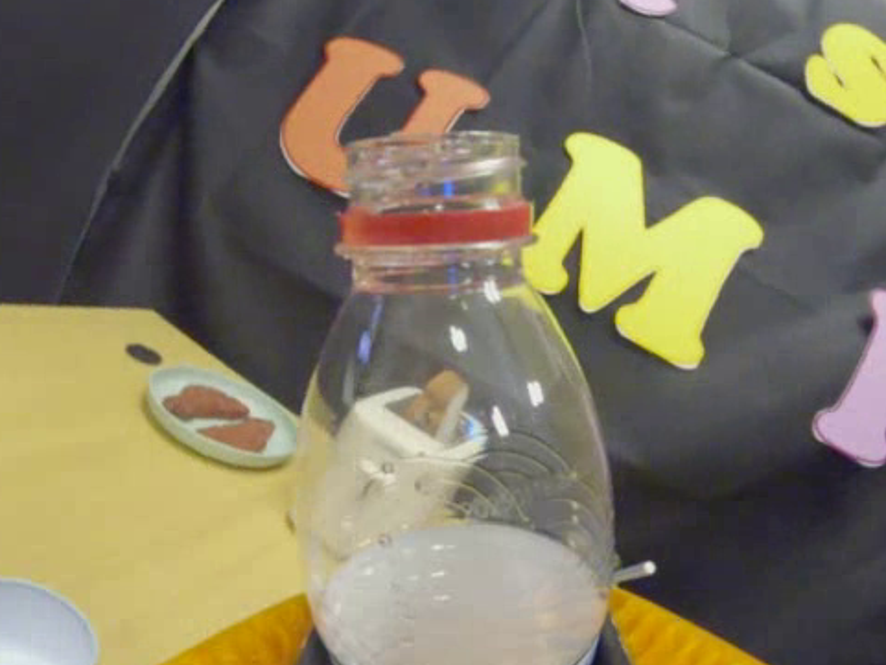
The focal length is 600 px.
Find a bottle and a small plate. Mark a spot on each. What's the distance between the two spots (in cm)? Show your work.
Bottle: at (455, 525), depth: about 9.2 cm
Small plate: at (170, 378), depth: about 72.9 cm
Difference across the image: about 38.0 cm
Depth difference = 72.9 - 9.2 = 63.7 cm
Distance = sqrt(difference across the image^2 + depth difference^2) = sqrt(38.0^2 + 63.7^2) = 74.2 cm
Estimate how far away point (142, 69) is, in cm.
92.7
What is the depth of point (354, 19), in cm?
97.5
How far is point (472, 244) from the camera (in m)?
0.089
